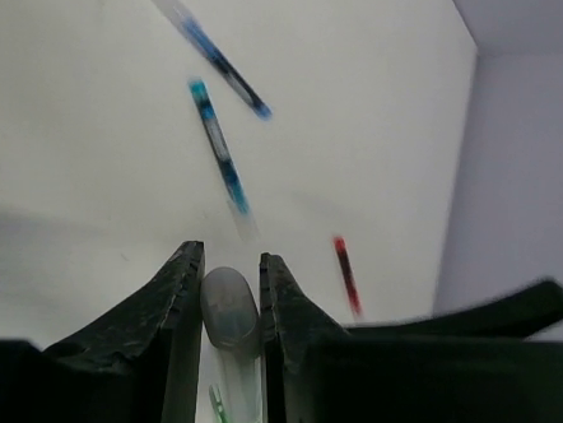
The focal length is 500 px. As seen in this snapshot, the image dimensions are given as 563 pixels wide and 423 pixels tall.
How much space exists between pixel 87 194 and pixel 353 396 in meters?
0.284

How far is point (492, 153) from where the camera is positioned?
90.3 cm

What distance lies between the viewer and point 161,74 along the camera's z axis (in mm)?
325

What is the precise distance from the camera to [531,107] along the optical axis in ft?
2.892

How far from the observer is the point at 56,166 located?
0.890ft

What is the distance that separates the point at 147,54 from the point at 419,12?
478 millimetres

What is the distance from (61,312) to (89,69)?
0.467 feet

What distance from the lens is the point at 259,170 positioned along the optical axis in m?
0.423

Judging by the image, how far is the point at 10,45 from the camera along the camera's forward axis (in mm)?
243

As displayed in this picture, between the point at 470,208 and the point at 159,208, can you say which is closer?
the point at 159,208

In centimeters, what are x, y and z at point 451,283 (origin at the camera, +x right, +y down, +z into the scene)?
(29.9, 12.7, 90.1)

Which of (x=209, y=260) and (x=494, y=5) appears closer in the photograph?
(x=209, y=260)

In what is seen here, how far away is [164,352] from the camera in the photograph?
0.073 metres

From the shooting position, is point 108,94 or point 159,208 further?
point 159,208

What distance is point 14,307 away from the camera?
0.261 m

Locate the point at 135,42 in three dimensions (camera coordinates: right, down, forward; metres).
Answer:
(-0.091, -0.105, 0.305)

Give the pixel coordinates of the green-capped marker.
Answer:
(228,315)

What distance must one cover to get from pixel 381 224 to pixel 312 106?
224 millimetres
